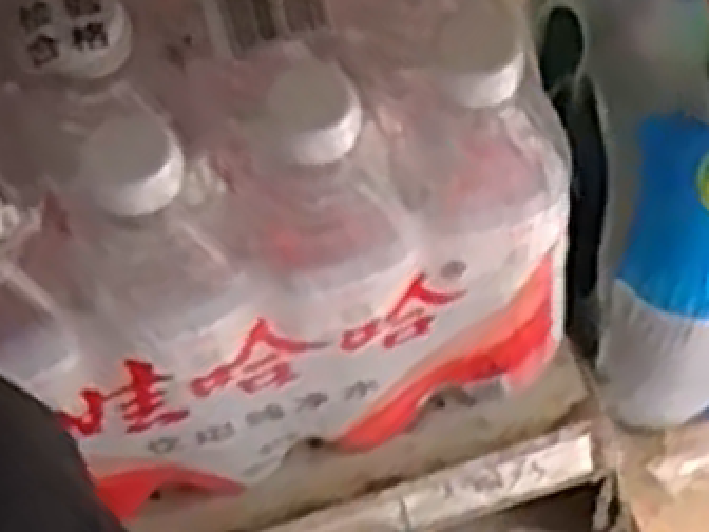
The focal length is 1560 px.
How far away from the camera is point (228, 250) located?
0.543 metres

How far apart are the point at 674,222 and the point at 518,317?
0.075m

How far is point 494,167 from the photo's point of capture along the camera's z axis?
554 millimetres

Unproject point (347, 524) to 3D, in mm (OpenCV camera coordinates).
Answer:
(-3, 113, 694)

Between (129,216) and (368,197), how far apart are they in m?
0.085

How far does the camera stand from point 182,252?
0.535 meters

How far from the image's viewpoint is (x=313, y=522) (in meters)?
0.693

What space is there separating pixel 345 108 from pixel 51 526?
198 millimetres

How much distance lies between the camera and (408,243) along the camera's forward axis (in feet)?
1.855

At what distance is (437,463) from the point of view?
27.77 inches

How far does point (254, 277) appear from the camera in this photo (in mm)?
558

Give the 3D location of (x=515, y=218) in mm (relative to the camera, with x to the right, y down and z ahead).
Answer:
(60, -18, 577)

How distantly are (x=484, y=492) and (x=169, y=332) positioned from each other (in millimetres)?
204

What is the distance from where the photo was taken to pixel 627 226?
0.643m

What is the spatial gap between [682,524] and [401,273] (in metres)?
0.252

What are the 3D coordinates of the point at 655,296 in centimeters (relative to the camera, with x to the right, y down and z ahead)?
(12.7, 1.3, 65.4)

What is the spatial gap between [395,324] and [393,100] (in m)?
0.104

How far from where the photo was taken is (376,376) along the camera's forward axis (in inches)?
25.13
